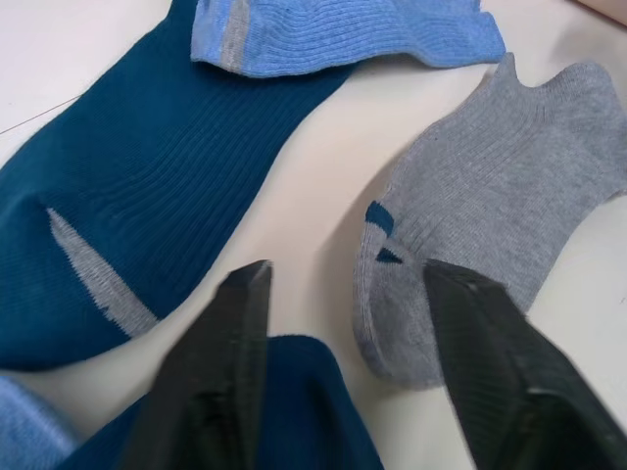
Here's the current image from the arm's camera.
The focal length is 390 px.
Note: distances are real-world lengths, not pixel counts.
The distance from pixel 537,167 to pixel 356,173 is 0.072 metres.
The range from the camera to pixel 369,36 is 0.179 metres.
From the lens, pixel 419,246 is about 0.123 metres away.
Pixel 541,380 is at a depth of 0.057 metres.
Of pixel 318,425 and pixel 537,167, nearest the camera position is pixel 318,425.
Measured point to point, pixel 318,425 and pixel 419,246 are 0.061 metres apart.
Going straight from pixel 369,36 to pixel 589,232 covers 0.127 metres.
